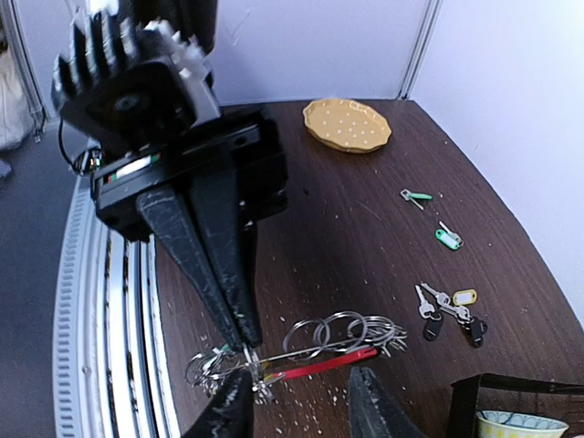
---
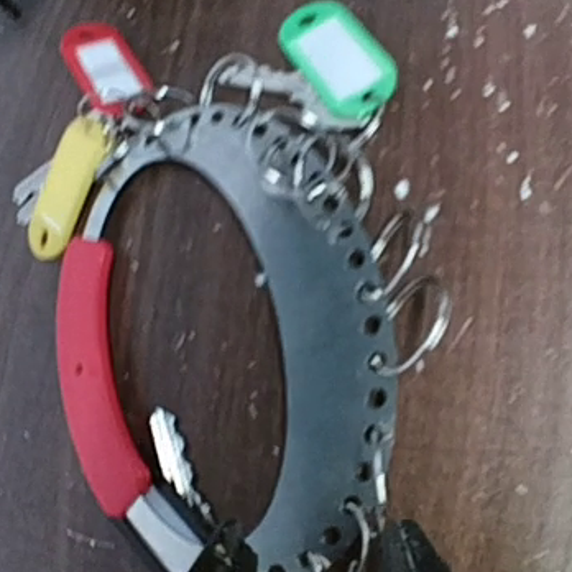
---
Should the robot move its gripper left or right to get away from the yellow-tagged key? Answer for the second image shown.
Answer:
right
